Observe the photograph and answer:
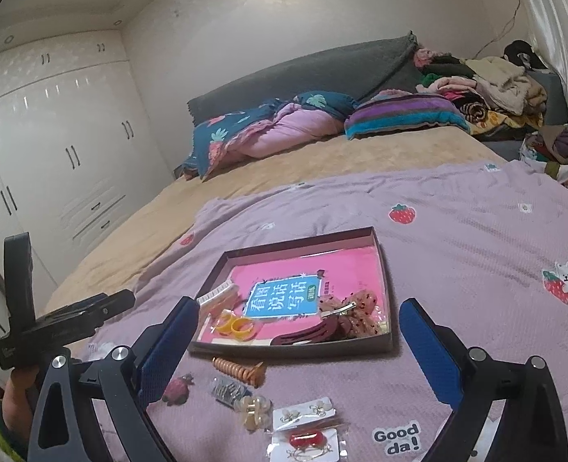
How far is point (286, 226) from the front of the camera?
59.7 centimetres

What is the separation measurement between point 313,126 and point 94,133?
2.208 m

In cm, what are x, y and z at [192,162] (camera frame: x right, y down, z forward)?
(-64.3, -47.9, 164.7)

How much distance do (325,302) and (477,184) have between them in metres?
0.475

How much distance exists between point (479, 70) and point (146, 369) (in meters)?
2.079

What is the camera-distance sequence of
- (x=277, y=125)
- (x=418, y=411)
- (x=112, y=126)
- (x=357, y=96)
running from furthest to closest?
1. (x=112, y=126)
2. (x=357, y=96)
3. (x=277, y=125)
4. (x=418, y=411)

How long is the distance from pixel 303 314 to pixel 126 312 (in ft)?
1.456

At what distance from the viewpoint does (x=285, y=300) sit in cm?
39.3

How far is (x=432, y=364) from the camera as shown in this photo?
2.84 inches

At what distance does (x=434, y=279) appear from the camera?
0.315 m

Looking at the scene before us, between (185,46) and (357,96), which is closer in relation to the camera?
(357,96)

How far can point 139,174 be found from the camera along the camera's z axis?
2.447 m

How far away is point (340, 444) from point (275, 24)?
2632 millimetres

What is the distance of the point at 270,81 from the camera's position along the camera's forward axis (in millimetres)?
1914

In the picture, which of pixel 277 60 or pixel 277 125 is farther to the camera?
pixel 277 60

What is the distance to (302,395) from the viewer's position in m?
0.244

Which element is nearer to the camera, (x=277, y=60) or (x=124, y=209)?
(x=277, y=60)

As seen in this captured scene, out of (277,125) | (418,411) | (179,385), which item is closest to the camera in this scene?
(418,411)

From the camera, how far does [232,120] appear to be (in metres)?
1.423

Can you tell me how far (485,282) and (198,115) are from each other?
256.9 cm

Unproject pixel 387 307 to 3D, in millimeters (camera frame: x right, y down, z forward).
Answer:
(126, 95, 281)

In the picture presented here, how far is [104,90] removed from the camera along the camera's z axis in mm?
1916

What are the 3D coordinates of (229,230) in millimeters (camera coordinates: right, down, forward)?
(-149, -2, 673)
